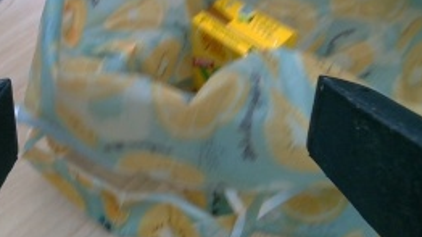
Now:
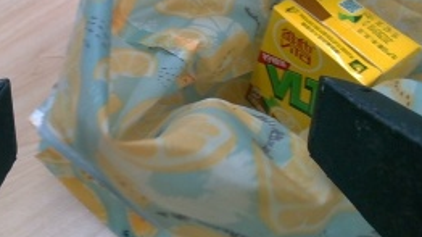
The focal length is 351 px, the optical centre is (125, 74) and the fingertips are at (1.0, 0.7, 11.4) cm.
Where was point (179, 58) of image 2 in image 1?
[120, 59]
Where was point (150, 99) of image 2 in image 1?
[101, 90]
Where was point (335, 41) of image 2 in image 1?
[237, 36]
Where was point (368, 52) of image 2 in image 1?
[259, 40]
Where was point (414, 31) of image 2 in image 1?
[295, 24]
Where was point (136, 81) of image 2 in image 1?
[89, 78]
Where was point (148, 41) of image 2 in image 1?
[98, 49]
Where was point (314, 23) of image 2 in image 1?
[221, 26]
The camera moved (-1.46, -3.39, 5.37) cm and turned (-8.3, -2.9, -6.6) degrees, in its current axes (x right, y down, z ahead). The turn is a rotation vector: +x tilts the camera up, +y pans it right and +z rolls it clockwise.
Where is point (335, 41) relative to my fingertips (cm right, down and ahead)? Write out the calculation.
In image 1: (237, 36)
Lens distortion: small
Corrected for the turn = (237, 36) rotated by (8.3, 2.9, 6.6) degrees = (267, -3)
Parallax in x = 267 - 335 = -68 px
Pixels from centre = 267 - 125 = 142 px
Depth = (focal length × move right - pixels from centre × move ahead) / parallax = (351 × (-1.46) - 142 × 5.37) / (-68) = (-512.46 - 762.54) / (-68) = -1275 / (-68) = 18.8 cm
Right of the camera ≈ 11.4 cm
Down from the camera ≈ -1.8 cm
Offset = (right, down, depth) - fingertips = (11.4, -1.8, 18.8) - (1.0, 0.7, 11.4) = (10.4, -2.5, 7.4) cm
Between the fingers? no
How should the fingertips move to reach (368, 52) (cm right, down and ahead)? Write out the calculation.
In image 1: (259, 40)
Lens distortion: small
Corrected for the turn = (259, 40) rotated by (8.3, 2.9, 6.6) degrees = (289, 4)
Parallax in x = 289 - 368 = -79 px
Pixels from centre = 289 - 125 = 164 px
Depth = (focal length × move right - pixels from centre × move ahead) / parallax = (351 × (-1.46) - 164 × 5.37) / (-79) = (-512.46 - 880.68) / (-79) = -1393.14 / (-79) = 17.6 cm
Right of the camera = (x - centre x) × depth / focal length = (368 - 125) × 17.6 / 351 = 12.2 cm
Down from the camera = (y - centre y) × depth / focal length = (52 - 74) × 17.6 / 351 = -1.1 cm
Offset = (right, down, depth) - fingertips = (12.2, -1.1, 17.6) - (1.0, 0.7, 11.4) = (11.2, -1.8, 6.2) cm
Between the fingers? no
